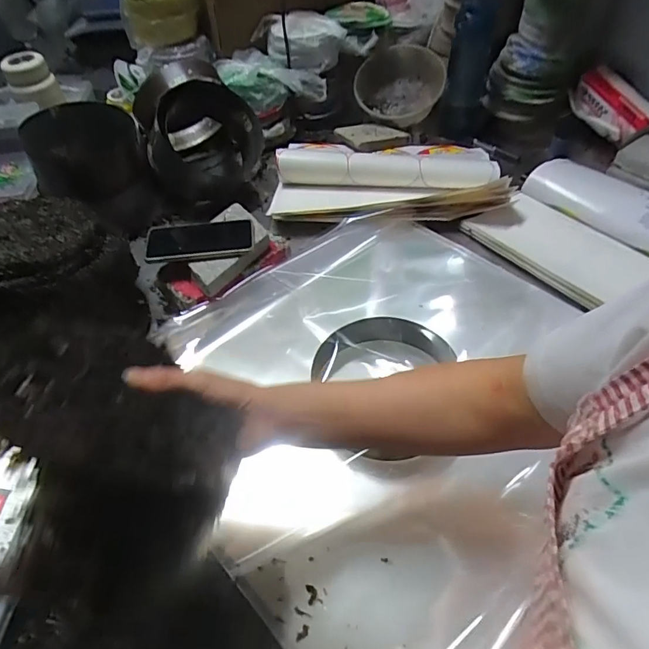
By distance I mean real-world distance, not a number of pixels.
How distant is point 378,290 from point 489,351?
193 millimetres

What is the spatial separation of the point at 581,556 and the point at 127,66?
52.21 inches

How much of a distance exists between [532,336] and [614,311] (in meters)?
0.387

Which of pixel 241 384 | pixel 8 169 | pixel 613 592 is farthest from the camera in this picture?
pixel 8 169

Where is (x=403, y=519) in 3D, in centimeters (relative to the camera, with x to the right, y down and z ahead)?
(8.5, 21.3, 51.9)

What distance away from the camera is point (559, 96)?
92.5 centimetres

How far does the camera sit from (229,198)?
0.901 meters

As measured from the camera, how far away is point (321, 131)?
106.5 centimetres

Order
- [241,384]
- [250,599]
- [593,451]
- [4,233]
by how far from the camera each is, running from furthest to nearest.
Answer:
[4,233], [250,599], [241,384], [593,451]

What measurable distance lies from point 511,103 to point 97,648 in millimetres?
1103

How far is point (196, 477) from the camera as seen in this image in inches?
10.16

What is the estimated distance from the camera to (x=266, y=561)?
0.485 metres

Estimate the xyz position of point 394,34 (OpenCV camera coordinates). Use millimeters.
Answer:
(163, -675, 1070)

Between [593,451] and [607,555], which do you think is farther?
[593,451]

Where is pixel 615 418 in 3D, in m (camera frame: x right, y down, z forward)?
(0.164, 0.053, 0.271)

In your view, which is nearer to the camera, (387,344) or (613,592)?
(613,592)

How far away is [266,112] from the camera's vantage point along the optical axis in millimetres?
996

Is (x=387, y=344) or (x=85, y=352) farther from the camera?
(x=387, y=344)

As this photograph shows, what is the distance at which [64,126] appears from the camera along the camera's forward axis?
0.851 m

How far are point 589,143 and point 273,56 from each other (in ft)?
2.288

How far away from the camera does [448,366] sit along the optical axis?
1.422ft

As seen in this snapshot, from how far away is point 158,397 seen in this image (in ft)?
1.140

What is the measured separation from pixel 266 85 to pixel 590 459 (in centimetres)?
95.0
